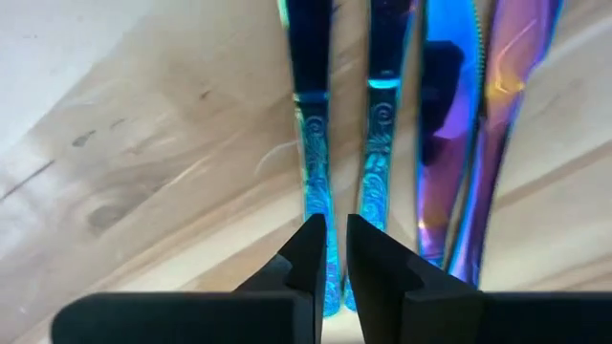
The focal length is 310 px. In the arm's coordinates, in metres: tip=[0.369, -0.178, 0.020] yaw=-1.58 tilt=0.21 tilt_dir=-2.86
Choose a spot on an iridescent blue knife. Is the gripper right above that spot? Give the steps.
Iridescent blue knife: at (383, 56)
Where the gripper would land: (331, 199)
Gap right in the image ≈ 0.016 m
Gap up in the image ≈ 0.054 m
Image right, in the arm's axes = (cos(yaw), sin(yaw)) = (cos(-1.58), sin(-1.58)) = (-0.009, -1.000)
Image up, in the arm's axes = (-sin(yaw), cos(yaw)) = (1.000, -0.009)
Move = gap right × image right + gap up × image up = 0.016 × (-0.009, -1.000) + 0.054 × (1.000, -0.009) = (0.054, -0.016) m
New position = tip + move = (0.369, -0.178) + (0.054, -0.016) = (0.423, -0.194) m
Length of the move = √(0.054² + (-0.016)²) = 0.056 m
Lined up (within 0.02 m)? 0.056 ≥ 0.02, so no
